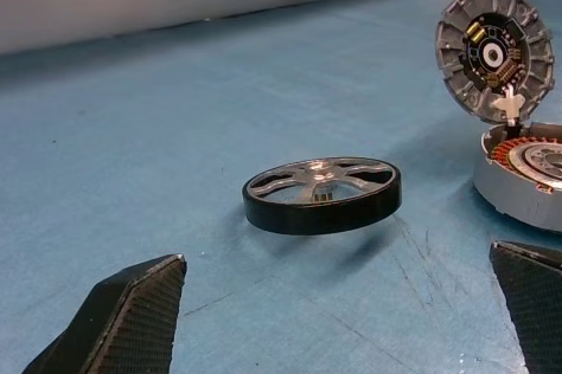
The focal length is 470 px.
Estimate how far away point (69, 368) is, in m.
0.065
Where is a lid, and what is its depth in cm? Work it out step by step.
Pixel: (495, 52)
Edges: (446, 9), (542, 98)
Size in pixels = sqrt((542 - 446)**2 + (98 - 9)**2) = 131 px
Real size ~ 8.3 cm
Depth = focal length * real size / size in pixels = 470 * 8.3 / 131 = 29.8 cm
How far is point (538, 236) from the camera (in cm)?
25.5
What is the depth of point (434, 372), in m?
0.184
